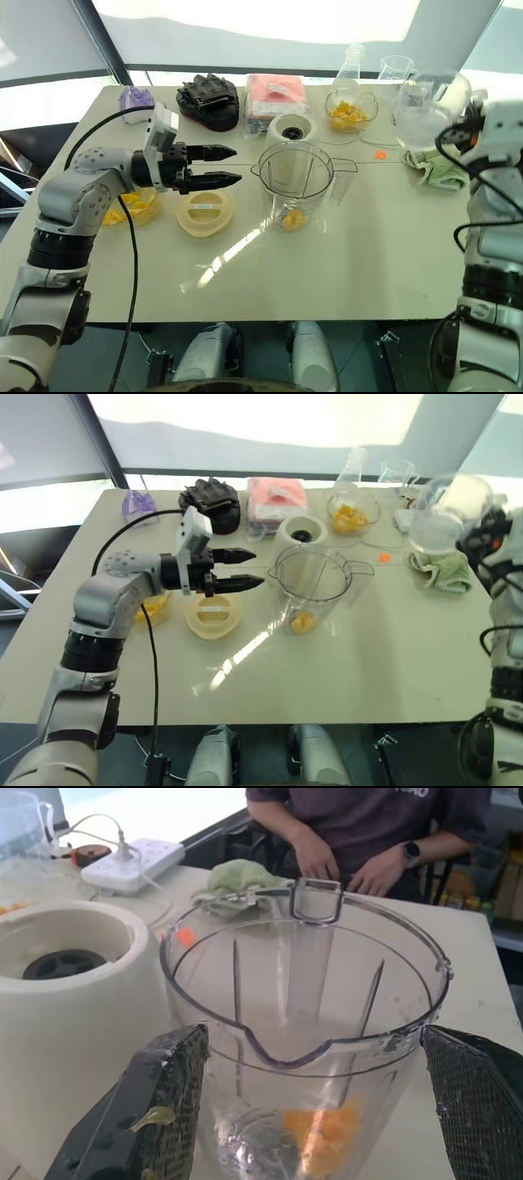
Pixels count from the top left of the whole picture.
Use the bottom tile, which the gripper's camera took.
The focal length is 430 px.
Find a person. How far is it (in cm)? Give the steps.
Position in the image: (384, 799)
Endpoints: (259, 822), (487, 822)
Apparent size = 487 - 259 = 228 px
True size: about 55.2 cm
Distance from the camera = focal length * true size / apparent size = 430 * 55.2 / 228 = 104.1 cm
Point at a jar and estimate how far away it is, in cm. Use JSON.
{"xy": [308, 1059], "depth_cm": 14.4}
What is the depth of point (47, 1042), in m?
0.22
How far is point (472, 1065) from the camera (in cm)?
8.0
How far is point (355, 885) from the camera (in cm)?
103.5
